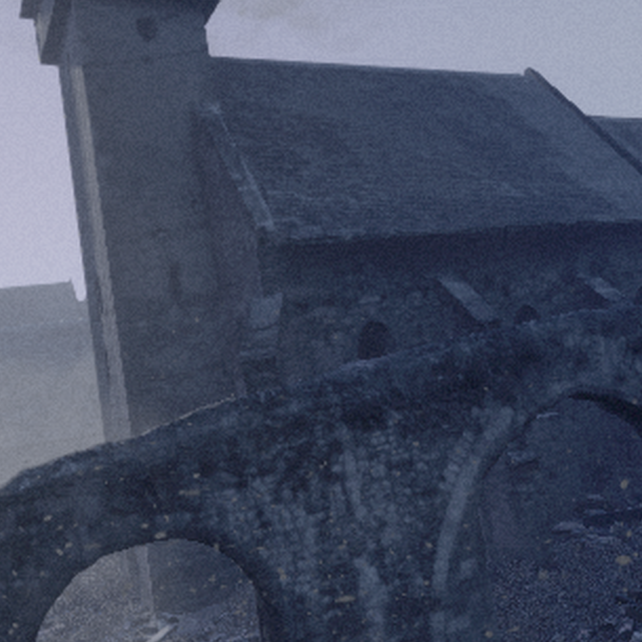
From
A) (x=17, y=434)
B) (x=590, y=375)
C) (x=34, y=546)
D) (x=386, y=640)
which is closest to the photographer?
(x=34, y=546)

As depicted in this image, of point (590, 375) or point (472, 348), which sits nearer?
point (472, 348)

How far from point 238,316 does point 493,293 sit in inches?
237

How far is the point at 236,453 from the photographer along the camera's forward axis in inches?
339

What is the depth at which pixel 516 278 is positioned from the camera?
16.4m

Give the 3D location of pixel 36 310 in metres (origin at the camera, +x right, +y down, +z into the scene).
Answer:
(-20.85, -0.88, 48.76)

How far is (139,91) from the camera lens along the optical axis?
15176mm

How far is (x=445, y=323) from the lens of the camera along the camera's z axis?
15.0 metres

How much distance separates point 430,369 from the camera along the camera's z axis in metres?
9.88

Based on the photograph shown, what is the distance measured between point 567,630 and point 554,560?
11.7 ft

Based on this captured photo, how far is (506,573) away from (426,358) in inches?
225

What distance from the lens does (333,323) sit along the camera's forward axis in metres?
13.9

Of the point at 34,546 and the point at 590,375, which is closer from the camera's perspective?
the point at 34,546

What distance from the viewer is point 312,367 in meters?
13.5

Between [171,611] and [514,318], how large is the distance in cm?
1021

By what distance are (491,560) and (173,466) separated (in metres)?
9.08

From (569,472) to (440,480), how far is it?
7885 mm

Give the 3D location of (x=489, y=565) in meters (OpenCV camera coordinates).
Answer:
(3.52, 5.10, 14.50)

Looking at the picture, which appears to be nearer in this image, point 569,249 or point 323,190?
point 323,190

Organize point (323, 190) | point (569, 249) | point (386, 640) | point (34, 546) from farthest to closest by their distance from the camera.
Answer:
point (569, 249) > point (323, 190) > point (386, 640) > point (34, 546)

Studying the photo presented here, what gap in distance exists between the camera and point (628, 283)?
1816cm

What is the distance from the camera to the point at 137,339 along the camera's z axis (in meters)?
14.4

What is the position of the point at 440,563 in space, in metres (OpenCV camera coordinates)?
(1.67, 3.36, 9.64)
